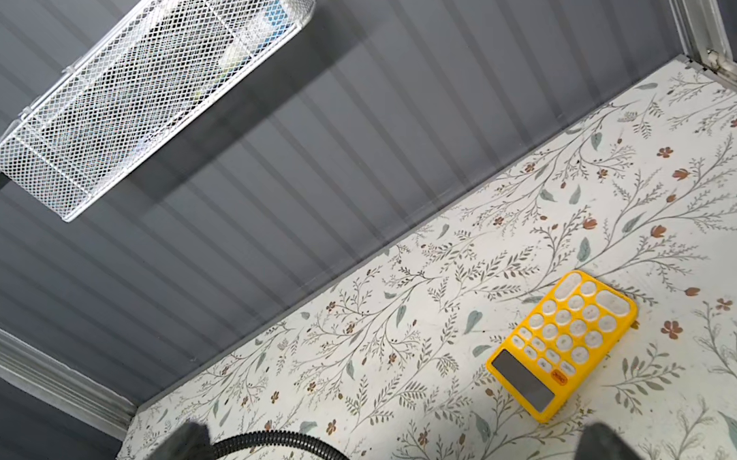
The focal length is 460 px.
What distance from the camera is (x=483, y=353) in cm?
51.6

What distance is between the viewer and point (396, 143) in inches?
26.80

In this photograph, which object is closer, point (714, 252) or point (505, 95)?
point (714, 252)

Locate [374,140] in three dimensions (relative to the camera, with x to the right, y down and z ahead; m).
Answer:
(0.009, -0.127, 0.676)

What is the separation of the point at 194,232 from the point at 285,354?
0.236 metres

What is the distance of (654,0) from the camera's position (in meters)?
0.565

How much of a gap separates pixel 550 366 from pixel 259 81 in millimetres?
483

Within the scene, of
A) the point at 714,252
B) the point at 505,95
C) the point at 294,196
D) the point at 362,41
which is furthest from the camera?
the point at 294,196

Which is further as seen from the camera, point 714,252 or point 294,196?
point 294,196

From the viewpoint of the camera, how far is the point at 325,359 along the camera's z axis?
0.685 m

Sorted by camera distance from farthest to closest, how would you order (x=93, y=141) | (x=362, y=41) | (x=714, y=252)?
(x=362, y=41) > (x=93, y=141) > (x=714, y=252)

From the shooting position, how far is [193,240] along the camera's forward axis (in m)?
0.777

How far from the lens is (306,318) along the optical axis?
780 millimetres

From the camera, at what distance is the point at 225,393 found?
79.9 centimetres

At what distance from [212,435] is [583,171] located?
65.8 centimetres

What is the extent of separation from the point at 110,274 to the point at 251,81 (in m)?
0.422

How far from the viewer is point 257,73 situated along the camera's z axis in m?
0.614

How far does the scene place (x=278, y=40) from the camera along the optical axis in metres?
0.466

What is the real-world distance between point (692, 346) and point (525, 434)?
0.534 feet

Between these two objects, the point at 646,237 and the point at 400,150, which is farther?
the point at 400,150

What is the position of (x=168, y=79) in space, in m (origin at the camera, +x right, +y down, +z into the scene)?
(-0.217, -0.156, 0.502)

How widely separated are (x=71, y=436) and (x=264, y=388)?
18.22 inches

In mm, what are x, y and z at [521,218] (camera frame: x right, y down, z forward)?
(204, -16, 598)
